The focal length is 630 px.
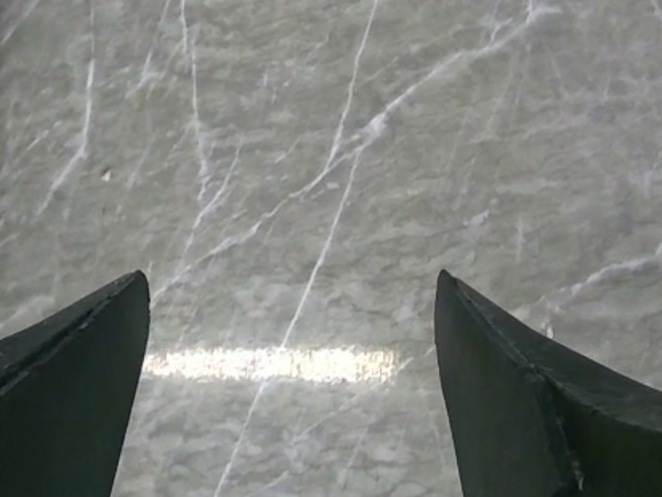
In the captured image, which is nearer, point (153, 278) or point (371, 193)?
point (371, 193)

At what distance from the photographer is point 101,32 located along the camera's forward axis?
0.57m

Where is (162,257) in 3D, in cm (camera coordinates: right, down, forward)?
(-12.9, 0.7, 47.9)

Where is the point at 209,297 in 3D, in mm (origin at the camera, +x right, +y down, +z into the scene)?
(-88, 35, 457)

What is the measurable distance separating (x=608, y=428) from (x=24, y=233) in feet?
1.81

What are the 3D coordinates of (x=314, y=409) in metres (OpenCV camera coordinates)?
(-0.010, 0.103, 0.409)

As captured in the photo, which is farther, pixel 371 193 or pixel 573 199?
pixel 371 193

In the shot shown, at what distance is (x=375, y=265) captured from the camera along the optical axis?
0.42 metres

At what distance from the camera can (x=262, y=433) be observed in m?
0.42

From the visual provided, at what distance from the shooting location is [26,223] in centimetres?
53.3

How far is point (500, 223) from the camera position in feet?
1.33

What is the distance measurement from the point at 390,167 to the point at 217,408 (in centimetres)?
20.3

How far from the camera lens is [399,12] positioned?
1.569 ft

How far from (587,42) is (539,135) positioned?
0.247 ft

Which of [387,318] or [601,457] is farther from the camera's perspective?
[387,318]

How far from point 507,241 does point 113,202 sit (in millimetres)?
311

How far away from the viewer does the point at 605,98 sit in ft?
1.34

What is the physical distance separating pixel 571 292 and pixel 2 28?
0.60m

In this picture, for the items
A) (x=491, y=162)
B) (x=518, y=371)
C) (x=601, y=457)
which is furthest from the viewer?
(x=491, y=162)

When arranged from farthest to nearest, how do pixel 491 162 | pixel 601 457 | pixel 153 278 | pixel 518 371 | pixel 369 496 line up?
pixel 153 278, pixel 491 162, pixel 369 496, pixel 518 371, pixel 601 457

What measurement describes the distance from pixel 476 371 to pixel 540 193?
0.32 metres

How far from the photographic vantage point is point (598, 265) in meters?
0.38

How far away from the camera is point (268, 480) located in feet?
1.33
